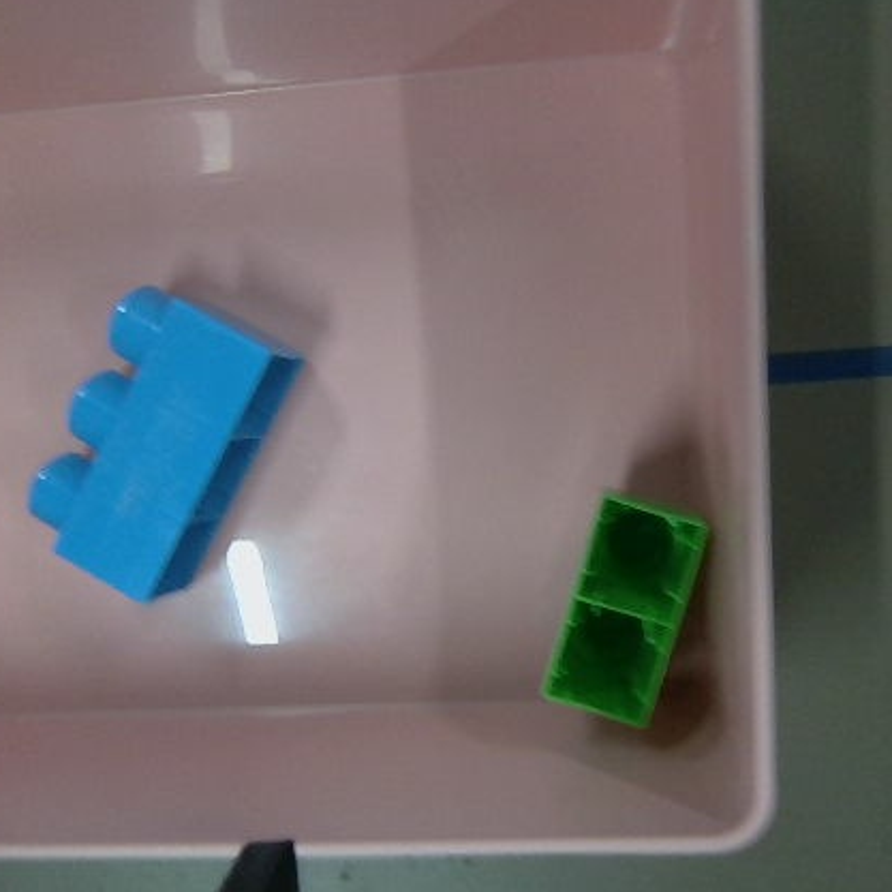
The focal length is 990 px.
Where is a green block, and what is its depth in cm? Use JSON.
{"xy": [642, 559], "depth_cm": 31.6}
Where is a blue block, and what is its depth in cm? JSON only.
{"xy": [178, 426], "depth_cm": 32.0}
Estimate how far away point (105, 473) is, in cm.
32.4
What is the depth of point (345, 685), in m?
0.36
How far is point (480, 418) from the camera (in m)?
0.34
